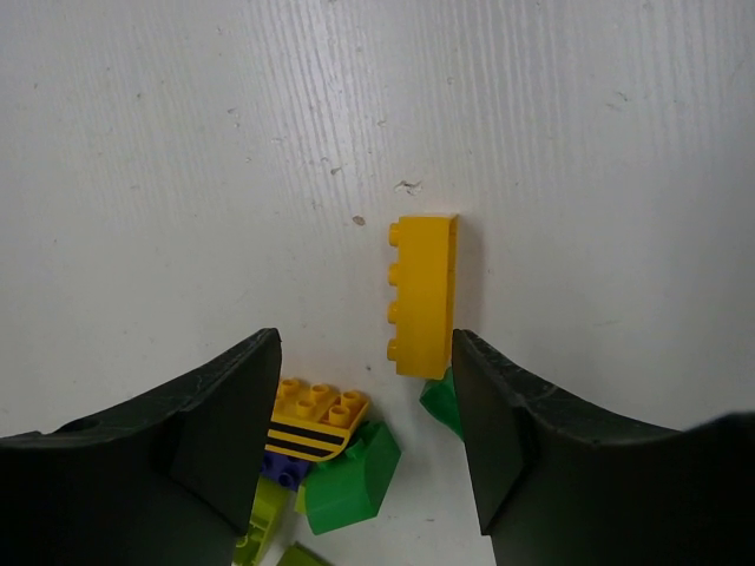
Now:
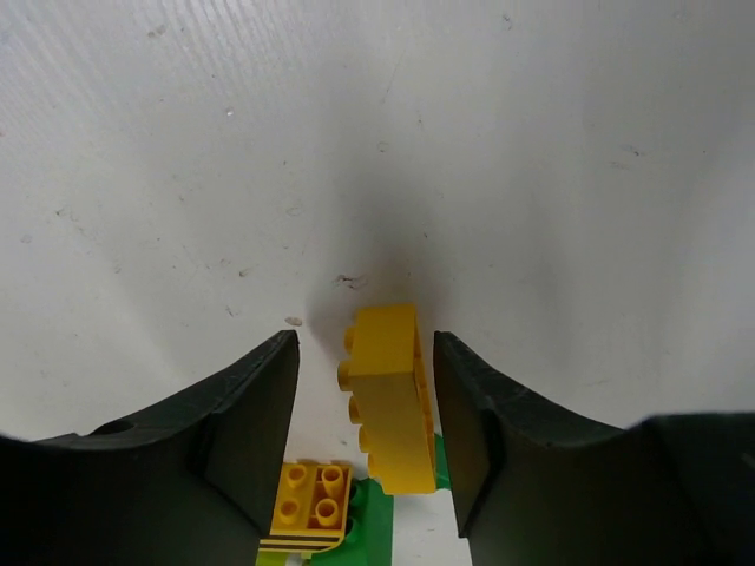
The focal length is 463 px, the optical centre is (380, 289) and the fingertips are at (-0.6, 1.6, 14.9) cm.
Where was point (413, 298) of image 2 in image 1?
[454, 208]
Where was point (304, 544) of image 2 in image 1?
[310, 444]
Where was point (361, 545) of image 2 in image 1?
[360, 459]
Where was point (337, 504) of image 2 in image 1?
[350, 411]
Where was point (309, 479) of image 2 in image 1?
[328, 395]
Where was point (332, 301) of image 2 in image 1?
[392, 203]
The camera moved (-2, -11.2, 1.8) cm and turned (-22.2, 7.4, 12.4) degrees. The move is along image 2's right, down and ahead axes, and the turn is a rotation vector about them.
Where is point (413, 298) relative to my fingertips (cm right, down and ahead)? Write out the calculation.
Match in image 1: (454, 208)
Lens distortion: small
With the camera's turn undone = (454, 208) rotated by (22.2, -7.4, -12.4) degrees = (357, -9)
Shift in y = -9 - 298 = -307 px
Pixels from centre = -9 - 289 = -298 px
Depth = (focal length × move down - pixels from centre × move ahead) / shift = (463 × (-11.2) - (-298) × 1.8) / (-307) = (-5185.6 - (-536.4)) / (-307) = -4649.2 / (-307) = 15.1 cm
Right of the camera = (x - centre x) × depth / focal length = (413 - 380) × 15.1 / 463 = 1.1 cm
Down from the camera = (y - centre y) × depth / focal length = (298 - 289) × 15.1 / 463 = 0.3 cm
From the fingertips = (right, down, depth) - fingertips = (1.1, 0.3, 15.1) - (-0.6, 1.6, 14.9) = (1.7, -1.3, 0.2) cm
Would the fingertips close on that exact spot? maybe
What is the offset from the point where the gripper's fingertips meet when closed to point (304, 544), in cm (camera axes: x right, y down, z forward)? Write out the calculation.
Match in image 1: (310, 444)
Lens distortion: small
With the camera's turn undone = (310, 444) rotated by (22.2, -7.4, -12.4) degrees = (268, 279)
Shift in y = 279 - 544 = -265 px
Pixels from centre = 279 - 289 = -10 px
Depth = (focal length × move down - pixels from centre × move ahead) / shift = (463 × (-11.2) - (-10) × 1.8) / (-265) = (-5185.6 - (-18)) / (-265) = -5167.6 / (-265) = 19.5 cm
Right of the camera = (x - centre x) × depth / focal length = (304 - 380) × 19.5 / 463 = -3.2 cm
Down from the camera = (y - centre y) × depth / focal length = (544 - 289) × 19.5 / 463 = 10.7 cm
From the fingertips = (right, down, depth) - fingertips = (-3.2, 10.7, 19.5) - (-0.6, 1.6, 14.9) = (-2.6, 9.1, 4.6) cm
Would the fingertips close on that exact spot? no
